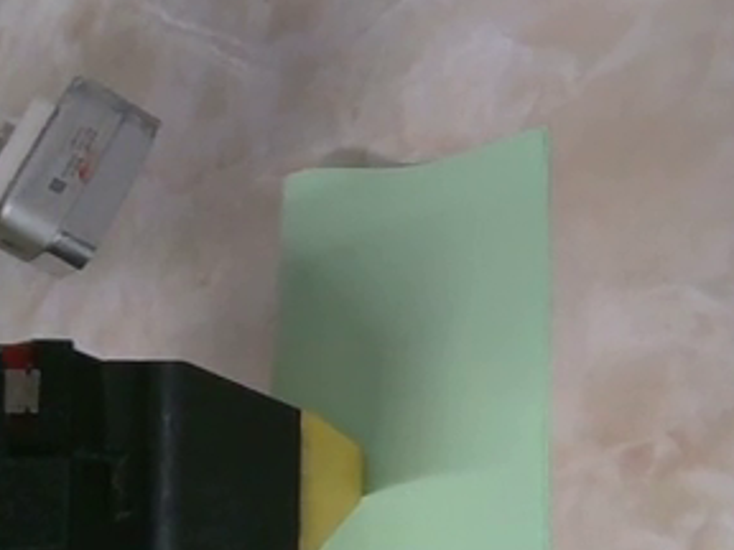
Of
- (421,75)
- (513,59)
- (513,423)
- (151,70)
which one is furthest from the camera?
(151,70)

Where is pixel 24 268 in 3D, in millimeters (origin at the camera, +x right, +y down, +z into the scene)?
(-162, -3, 489)

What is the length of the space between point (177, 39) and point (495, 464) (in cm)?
25.2

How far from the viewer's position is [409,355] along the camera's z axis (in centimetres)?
28.0

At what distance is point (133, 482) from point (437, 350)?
90 mm

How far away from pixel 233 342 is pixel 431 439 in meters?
0.104

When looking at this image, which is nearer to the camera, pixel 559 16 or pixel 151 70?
pixel 559 16

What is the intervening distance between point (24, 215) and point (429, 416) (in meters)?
0.114

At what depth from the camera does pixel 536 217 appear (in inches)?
10.07

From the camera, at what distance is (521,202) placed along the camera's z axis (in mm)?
261

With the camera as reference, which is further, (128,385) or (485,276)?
(485,276)

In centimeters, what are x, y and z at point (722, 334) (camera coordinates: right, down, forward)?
(7.6, 1.3, 21.0)

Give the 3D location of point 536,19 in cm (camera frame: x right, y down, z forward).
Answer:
(4.6, -7.0, 27.1)

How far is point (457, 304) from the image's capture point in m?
0.271

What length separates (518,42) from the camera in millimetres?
274

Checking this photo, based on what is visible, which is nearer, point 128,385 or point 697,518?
point 697,518

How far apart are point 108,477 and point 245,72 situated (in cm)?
19.7

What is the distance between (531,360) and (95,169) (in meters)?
0.113

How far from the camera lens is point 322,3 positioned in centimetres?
35.0

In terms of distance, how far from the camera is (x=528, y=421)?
0.801 feet

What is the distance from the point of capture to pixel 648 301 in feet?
0.739

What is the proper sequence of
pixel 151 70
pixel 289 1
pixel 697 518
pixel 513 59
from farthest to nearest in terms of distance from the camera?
1. pixel 151 70
2. pixel 289 1
3. pixel 513 59
4. pixel 697 518

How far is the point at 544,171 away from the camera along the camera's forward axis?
25.7 cm
